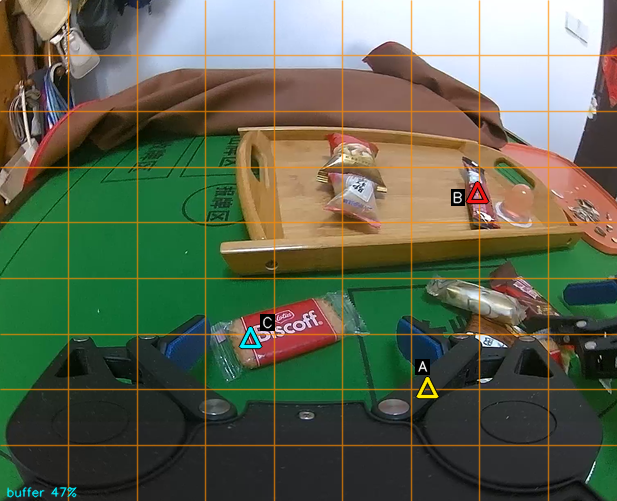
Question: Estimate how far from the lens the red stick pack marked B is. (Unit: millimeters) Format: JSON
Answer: {"estimate_mm": 284}

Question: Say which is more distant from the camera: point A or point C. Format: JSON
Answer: {"estimate": "point C"}

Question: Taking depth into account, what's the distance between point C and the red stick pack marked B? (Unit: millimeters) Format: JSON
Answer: {"estimate_mm": 266}

